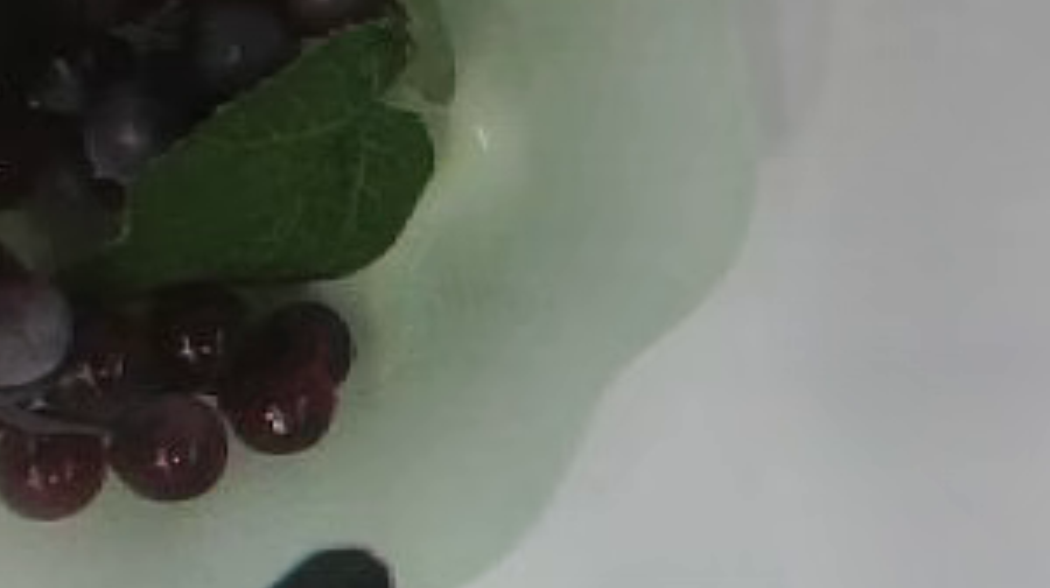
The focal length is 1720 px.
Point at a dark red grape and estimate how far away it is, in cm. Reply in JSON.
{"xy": [166, 453], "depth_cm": 29.3}
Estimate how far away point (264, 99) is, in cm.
27.7
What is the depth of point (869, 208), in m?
0.374
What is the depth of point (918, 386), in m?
0.373
